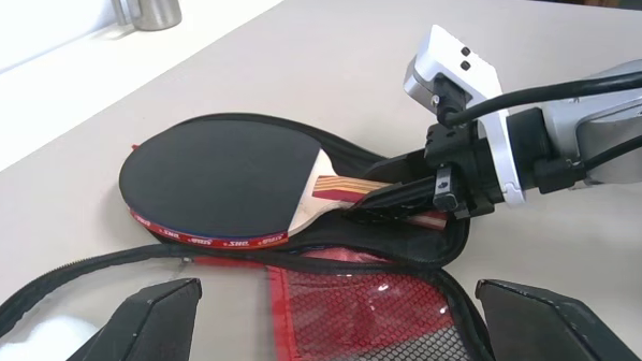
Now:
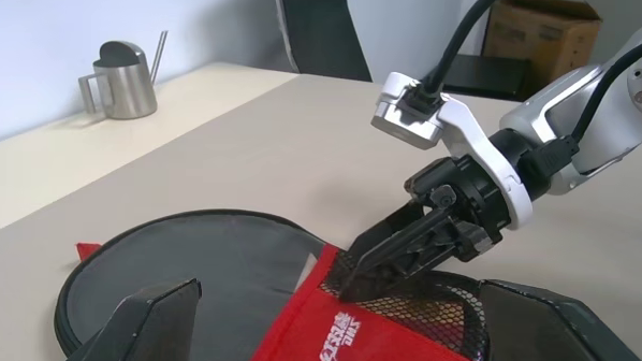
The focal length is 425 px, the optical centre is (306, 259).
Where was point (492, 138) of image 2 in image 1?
moved
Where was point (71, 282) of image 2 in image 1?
[127, 166]
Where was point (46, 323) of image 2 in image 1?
[111, 196]
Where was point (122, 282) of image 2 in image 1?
[169, 166]
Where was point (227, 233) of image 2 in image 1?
[253, 128]
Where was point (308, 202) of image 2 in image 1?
[325, 103]
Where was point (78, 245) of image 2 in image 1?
[128, 140]
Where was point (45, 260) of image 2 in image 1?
[101, 153]
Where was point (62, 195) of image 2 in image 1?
[106, 100]
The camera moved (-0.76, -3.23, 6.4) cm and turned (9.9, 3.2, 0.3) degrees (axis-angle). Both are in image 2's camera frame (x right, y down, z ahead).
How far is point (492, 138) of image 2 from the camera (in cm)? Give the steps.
Same point in image 1: it moved, so can't triangulate
Estimated depth ≈ 24.5 cm
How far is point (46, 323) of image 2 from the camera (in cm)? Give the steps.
Same point in image 1: (111, 196)
Lens distortion: small
Without the rotation = (111, 196) rotated by (-9.9, -3.2, -0.3) degrees = (84, 270)
Shift in y = 270 - 323 = -53 px
Pixels from centre = 270 - 259 = 11 px
Depth = (focal length · move down - pixels from centre · move ahead) / shift = (425 · (-3.23) - 11 · 6.4) / (-53) = (-1372.75 - 70.4) / (-53) = -1443.15 / (-53) = 27.2 cm
